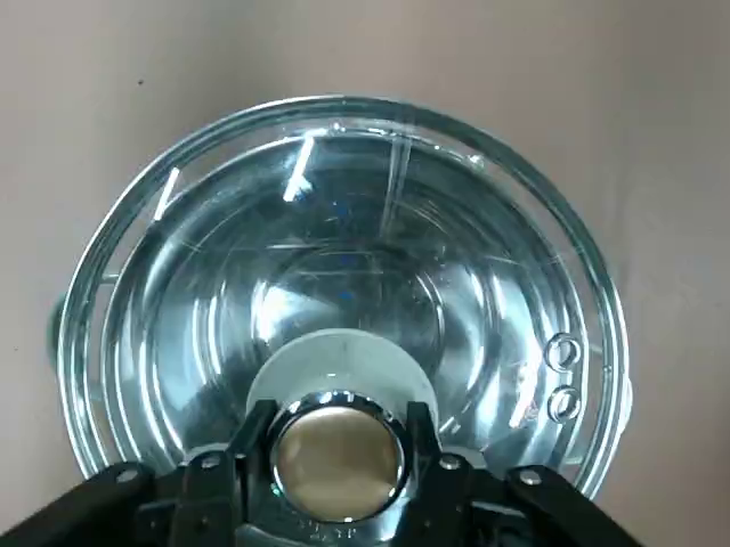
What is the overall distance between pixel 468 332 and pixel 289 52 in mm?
240

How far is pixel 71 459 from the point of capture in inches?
14.20

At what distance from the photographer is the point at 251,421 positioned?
0.428ft

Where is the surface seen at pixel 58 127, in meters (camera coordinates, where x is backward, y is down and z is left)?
(-0.323, -0.113, 0.227)

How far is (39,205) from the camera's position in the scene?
0.330 metres

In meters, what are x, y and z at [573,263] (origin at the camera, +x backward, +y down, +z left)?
(-0.190, -0.007, -0.089)

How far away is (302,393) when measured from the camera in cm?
12.9

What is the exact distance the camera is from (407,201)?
0.213 metres

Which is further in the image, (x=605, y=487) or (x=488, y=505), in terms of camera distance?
(x=605, y=487)

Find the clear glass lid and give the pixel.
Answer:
[342,251]

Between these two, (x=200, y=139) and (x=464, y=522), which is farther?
(x=200, y=139)

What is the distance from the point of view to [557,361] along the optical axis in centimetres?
20.0

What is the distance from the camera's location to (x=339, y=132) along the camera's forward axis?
189 millimetres

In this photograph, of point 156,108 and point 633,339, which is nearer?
point 156,108

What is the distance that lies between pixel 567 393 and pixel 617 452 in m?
0.236

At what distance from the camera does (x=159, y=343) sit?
211 millimetres

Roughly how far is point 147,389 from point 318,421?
0.125m
